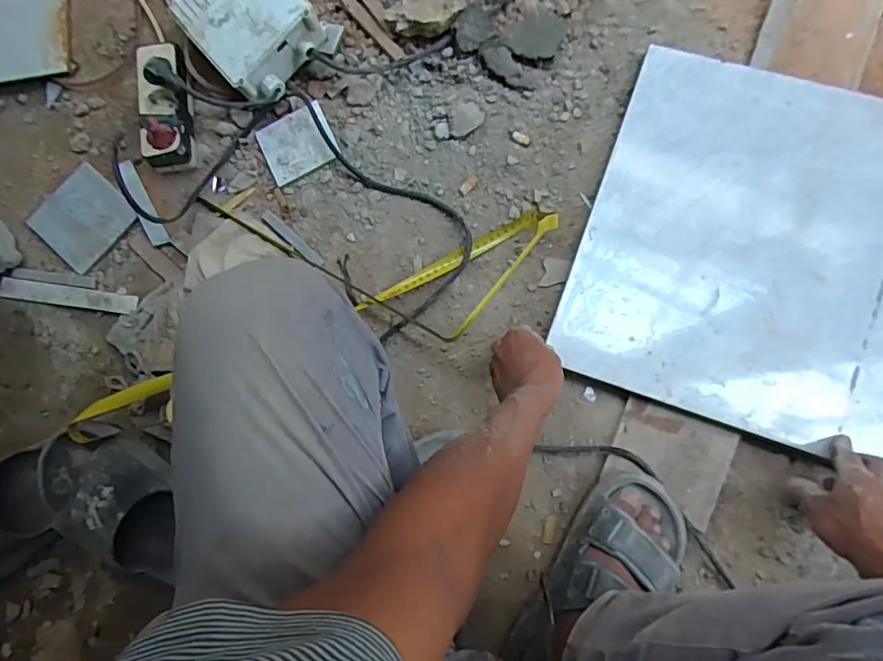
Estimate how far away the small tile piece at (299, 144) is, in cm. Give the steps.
Edges: (265, 160), (330, 127)
Real span ≈ 9.3 cm
Apparent span = √((330 - 265)² + (160 - 127)²) = 73 px
Focal length ≈ 530 px
Distance = focal length × real span / apparent span = 530 × 9.3 / 73 = 67.5 cm
